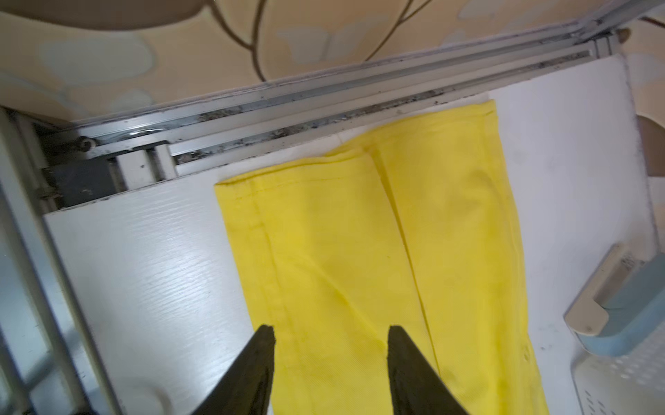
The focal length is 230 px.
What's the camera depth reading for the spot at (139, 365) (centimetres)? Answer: 18.6 centimetres
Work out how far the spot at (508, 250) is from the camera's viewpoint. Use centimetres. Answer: 27.6 centimetres
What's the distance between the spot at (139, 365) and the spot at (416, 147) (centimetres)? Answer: 31.1 centimetres
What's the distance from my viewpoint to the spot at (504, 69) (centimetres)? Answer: 30.9 centimetres
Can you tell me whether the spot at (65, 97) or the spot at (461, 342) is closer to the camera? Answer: The spot at (65, 97)
